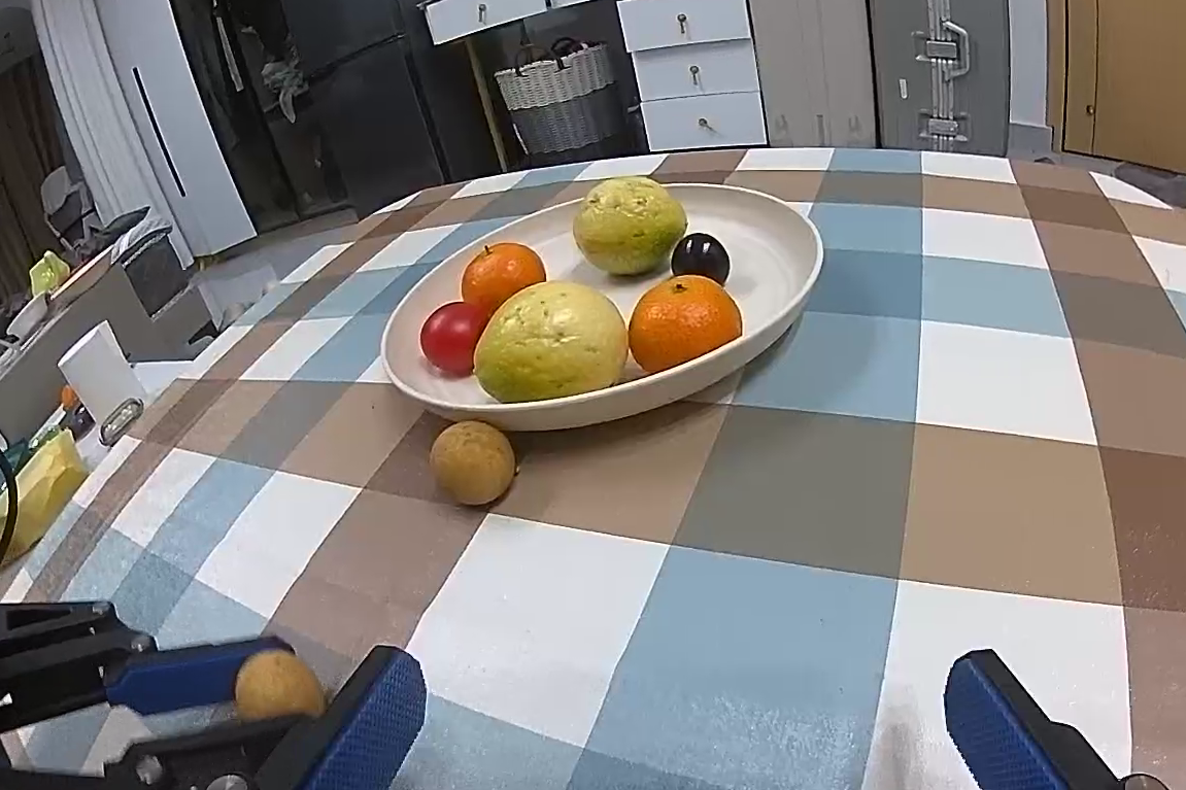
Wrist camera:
(1) How wide must the gripper open to fit around the large yellow-green fruit located at column 554, row 339?
(A) 9.7 centimetres
(B) 5.2 centimetres
Solution: B
(2) depth from camera for the red tomato located at column 451, row 330
(A) 36.1 centimetres
(B) 25.0 centimetres
Solution: B
(3) Check which of the large yellow-green fruit located at column 554, row 339 and the cream plate located at column 772, row 246 is farther from the camera.
(A) the large yellow-green fruit
(B) the cream plate
Solution: B
